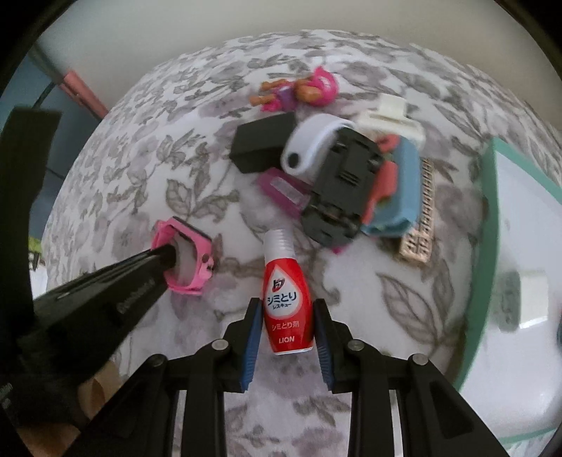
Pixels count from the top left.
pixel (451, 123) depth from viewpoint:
14 cm
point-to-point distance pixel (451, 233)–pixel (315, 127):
12 cm
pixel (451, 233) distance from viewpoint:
12 cm
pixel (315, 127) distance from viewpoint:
11 cm
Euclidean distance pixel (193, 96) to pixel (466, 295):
40 cm
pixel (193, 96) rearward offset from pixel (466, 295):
14 cm
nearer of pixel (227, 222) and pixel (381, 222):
pixel (381, 222)
